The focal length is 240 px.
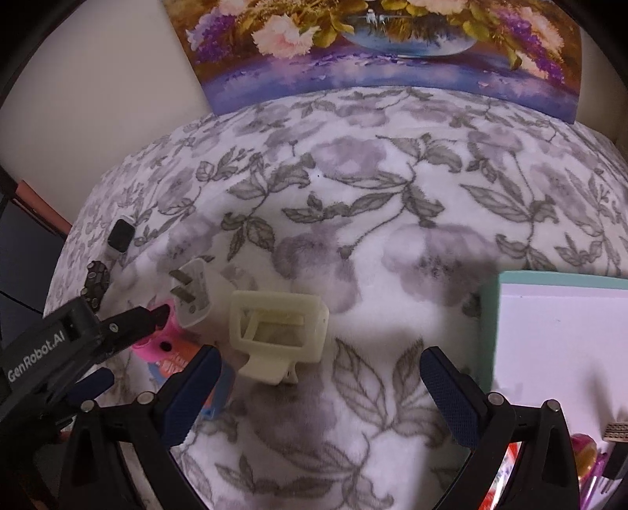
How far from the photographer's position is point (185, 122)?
0.341 m

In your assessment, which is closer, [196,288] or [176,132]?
[196,288]

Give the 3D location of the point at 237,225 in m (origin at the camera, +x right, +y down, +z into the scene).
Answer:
(-0.066, -0.042, 0.187)

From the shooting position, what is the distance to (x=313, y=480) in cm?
10.3

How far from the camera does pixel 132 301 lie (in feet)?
0.622

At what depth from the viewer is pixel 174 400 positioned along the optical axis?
2.47 inches

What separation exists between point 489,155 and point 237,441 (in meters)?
0.295

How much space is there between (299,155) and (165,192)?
190mm

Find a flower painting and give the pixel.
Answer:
[385,47]

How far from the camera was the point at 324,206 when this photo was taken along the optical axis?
17.2 centimetres

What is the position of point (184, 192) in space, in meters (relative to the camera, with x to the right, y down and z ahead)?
(-0.152, -0.095, 0.232)

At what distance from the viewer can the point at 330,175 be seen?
182mm

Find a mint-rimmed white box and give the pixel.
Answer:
(557, 334)

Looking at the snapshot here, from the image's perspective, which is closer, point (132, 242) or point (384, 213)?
point (384, 213)

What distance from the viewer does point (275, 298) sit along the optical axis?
12.1 cm

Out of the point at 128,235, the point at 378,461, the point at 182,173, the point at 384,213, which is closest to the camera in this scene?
the point at 378,461

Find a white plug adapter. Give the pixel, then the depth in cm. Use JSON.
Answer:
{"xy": [196, 294], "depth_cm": 12.1}

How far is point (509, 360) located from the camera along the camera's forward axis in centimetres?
10.0

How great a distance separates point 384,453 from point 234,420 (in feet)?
0.307

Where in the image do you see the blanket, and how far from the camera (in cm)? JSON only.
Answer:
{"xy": [393, 188], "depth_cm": 16.4}

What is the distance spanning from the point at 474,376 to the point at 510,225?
4.30 inches
